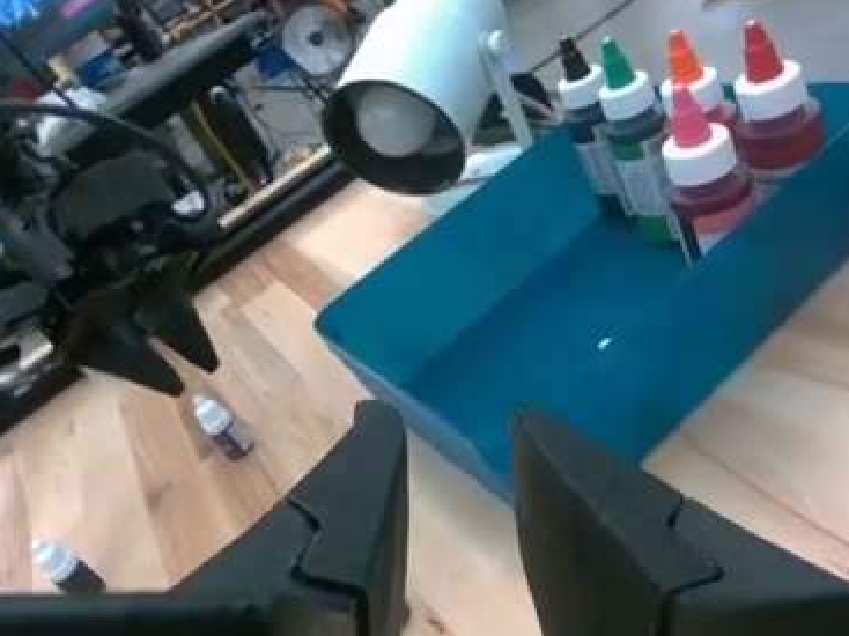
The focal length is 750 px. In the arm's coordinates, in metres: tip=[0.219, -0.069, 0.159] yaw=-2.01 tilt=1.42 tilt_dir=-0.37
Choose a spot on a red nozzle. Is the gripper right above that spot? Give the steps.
Red nozzle: pixel (762, 56)
Where the gripper would land: below the image
Error right in the image: about 0.136 m
Error up in the image: about 0.246 m
Image right, in the arm's axes = (cos(yaw), sin(yaw)) = (cos(-2.01), sin(-2.01)) = (-0.425, -0.905)
Image up, in the arm's axes = (-sin(yaw), cos(yaw)) = (0.905, -0.425)
Move = error right * image right + error up * image up = 0.136 * (-0.425, -0.905) + 0.246 * (0.905, -0.425) = (0.165, -0.228) m
Target = tip + move = (0.219, -0.069) + (0.165, -0.228) = (0.384, -0.297) m
Length of the move = sqrt(0.165^2 + (-0.228)^2) = 0.281 m
Lined up (within 0.02 m)? 0.281 >= 0.02, so no
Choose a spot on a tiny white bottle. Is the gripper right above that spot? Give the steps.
Tiny white bottle: pixel (216, 422)
Where the gripper would land: below the image
Error right in the image: about -0.204 m
Error up in the image: about 0.282 m
Image right, in the arm's axes = (cos(yaw), sin(yaw)) = (cos(-2.01), sin(-2.01)) = (-0.425, -0.905)
Image up, in the arm's axes = (-sin(yaw), cos(yaw)) = (0.905, -0.425)
Move = error right * image right + error up * image up = -0.204 * (-0.425, -0.905) + 0.282 * (0.905, -0.425) = (0.342, 0.065) m
Target = tip + move = (0.219, -0.069) + (0.342, 0.065) = (0.561, -0.004) m
Length of the move = sqrt(0.342^2 + 0.065^2) = 0.348 m
Lined up (within 0.02 m)? 0.348 >= 0.02, so no
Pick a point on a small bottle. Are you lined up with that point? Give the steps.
Small bottle: pixel (711, 195)
Where the gripper would land: below the image
Error right in the image: about 0.091 m
Error up in the image: about 0.210 m
Image right, in the arm's axes = (cos(yaw), sin(yaw)) = (cos(-2.01), sin(-2.01)) = (-0.425, -0.905)
Image up, in the arm's axes = (-sin(yaw), cos(yaw)) = (0.905, -0.425)
Move = error right * image right + error up * image up = 0.091 * (-0.425, -0.905) + 0.210 * (0.905, -0.425) = (0.151, -0.172) m
Target = tip + move = (0.219, -0.069) + (0.151, -0.172) = (0.370, -0.241) m
Length of the move = sqrt(0.151^2 + (-0.172)^2) = 0.229 m
Lined up (within 0.02 m)? 0.229 >= 0.02, so no
